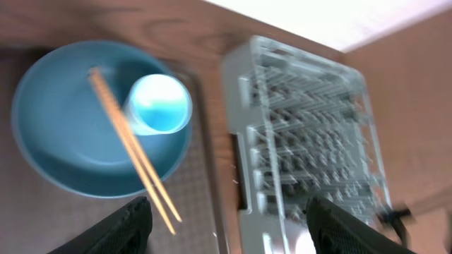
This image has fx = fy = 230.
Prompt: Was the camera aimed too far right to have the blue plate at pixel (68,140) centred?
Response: Yes

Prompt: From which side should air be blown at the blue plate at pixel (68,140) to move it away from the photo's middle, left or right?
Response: Right

